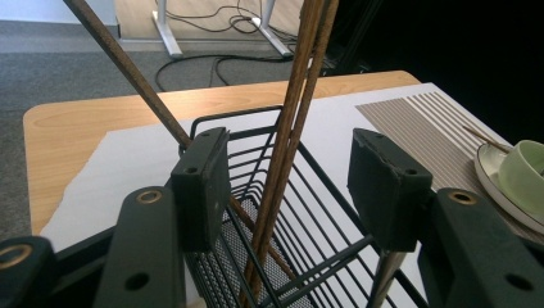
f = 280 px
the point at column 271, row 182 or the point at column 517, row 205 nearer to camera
The point at column 271, row 182.

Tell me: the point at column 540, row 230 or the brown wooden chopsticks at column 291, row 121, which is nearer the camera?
The brown wooden chopsticks at column 291, row 121.

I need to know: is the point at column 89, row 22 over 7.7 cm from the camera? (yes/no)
Yes.

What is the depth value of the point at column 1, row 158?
Around 91.7 cm.

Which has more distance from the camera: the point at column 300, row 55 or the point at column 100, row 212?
The point at column 100, row 212.

